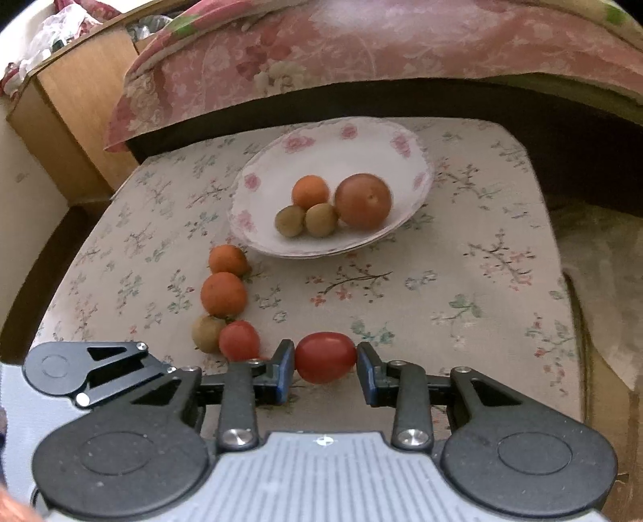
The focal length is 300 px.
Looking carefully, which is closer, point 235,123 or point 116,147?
point 235,123

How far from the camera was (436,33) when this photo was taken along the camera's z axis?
219 mm

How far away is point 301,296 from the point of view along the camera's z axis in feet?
0.726

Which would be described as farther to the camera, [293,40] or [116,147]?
[116,147]

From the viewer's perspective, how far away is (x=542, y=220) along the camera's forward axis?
19.7 centimetres

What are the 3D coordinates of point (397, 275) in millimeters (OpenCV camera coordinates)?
(53, -2, 210)

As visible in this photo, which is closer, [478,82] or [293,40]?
[478,82]

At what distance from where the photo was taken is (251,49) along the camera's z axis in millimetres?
291

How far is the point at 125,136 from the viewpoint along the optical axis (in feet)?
1.326

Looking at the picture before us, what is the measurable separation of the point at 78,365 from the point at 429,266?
237mm

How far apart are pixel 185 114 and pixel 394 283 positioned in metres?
0.406

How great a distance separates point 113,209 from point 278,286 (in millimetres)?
367

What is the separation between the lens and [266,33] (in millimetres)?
273

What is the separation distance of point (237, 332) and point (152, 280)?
0.505 feet

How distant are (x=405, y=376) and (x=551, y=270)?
0.556 ft

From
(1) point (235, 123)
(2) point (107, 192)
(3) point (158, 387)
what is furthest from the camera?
(2) point (107, 192)

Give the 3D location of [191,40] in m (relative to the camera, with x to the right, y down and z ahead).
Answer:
(-0.187, -0.338, 0.292)

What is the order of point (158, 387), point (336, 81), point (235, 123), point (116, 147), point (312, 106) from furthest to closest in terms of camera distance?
point (116, 147), point (235, 123), point (312, 106), point (336, 81), point (158, 387)

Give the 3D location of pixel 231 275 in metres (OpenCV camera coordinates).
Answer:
(-0.070, -0.002, 0.220)

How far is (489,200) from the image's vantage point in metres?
0.221

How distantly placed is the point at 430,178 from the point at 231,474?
21.8 centimetres

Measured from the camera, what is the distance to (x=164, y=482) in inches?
1.53

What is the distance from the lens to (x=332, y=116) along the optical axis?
33.9 cm
